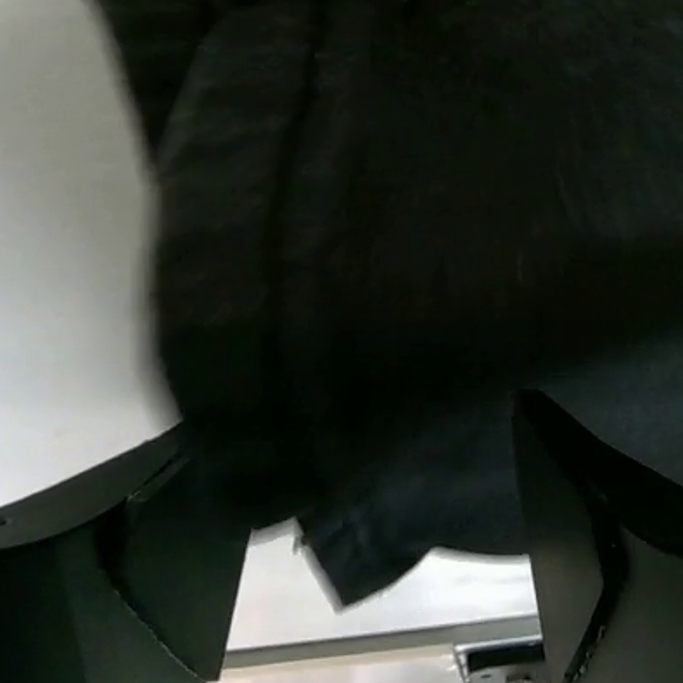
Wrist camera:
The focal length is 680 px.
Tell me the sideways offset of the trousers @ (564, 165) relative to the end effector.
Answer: That's 0.031 metres to the right.
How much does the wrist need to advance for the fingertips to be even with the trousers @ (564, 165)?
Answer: Approx. 0.011 metres.
